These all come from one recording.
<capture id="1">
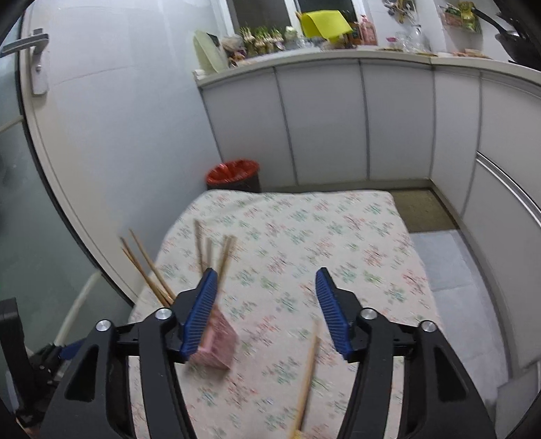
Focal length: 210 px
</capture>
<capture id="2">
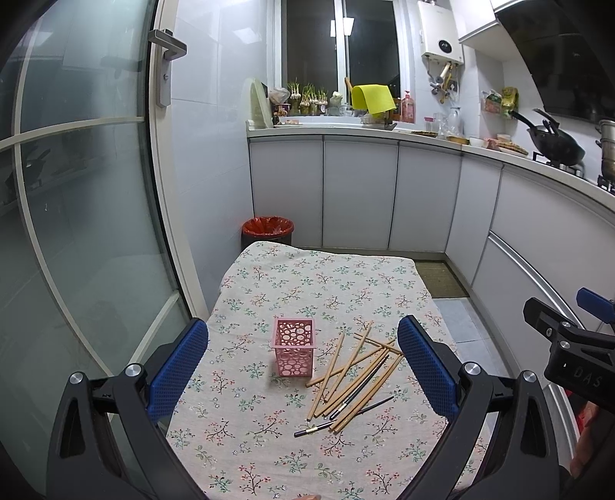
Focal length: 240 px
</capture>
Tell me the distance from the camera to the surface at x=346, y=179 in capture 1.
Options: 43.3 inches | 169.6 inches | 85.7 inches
43.3 inches

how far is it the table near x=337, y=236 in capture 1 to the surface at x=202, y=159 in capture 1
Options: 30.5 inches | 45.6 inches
30.5 inches

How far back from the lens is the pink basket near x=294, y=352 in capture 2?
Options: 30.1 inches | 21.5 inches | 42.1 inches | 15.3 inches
15.3 inches

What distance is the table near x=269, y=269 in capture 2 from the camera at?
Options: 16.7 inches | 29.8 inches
29.8 inches

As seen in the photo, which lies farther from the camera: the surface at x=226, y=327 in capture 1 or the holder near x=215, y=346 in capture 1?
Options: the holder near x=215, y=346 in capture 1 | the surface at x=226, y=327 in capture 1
the surface at x=226, y=327 in capture 1

